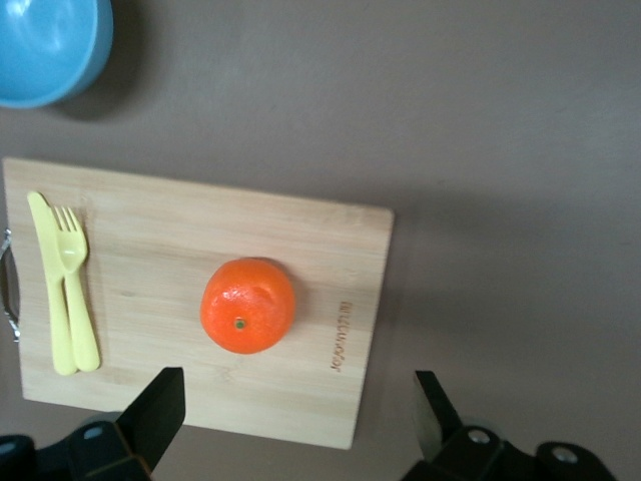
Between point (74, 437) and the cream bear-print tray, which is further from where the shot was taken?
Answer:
The camera can't see the cream bear-print tray from here.
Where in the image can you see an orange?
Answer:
(246, 306)
